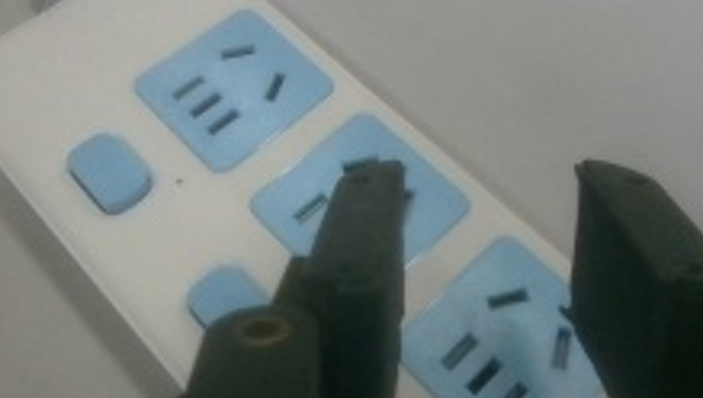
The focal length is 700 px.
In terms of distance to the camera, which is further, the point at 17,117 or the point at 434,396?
the point at 17,117

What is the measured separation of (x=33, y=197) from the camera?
5.95 inches

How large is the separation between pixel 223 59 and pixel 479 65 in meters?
0.07

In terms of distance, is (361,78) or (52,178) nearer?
(52,178)

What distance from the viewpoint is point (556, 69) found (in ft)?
0.64

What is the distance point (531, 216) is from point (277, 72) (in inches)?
2.82

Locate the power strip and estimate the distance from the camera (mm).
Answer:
(216, 107), 157 mm

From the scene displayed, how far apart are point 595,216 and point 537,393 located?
50 millimetres

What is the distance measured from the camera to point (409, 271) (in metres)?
0.14

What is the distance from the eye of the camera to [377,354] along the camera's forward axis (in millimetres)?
74

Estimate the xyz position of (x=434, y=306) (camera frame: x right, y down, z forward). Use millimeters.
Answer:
(16, 21, 134)

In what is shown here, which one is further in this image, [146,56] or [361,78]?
[361,78]

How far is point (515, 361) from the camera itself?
12.9 cm

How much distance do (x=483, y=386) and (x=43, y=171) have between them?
3.95 inches

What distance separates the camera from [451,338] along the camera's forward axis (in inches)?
5.18

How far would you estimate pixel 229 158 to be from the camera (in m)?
0.15

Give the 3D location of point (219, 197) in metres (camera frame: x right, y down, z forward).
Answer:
(-0.026, 0.000, 0.147)

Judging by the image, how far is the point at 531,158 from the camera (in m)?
0.18
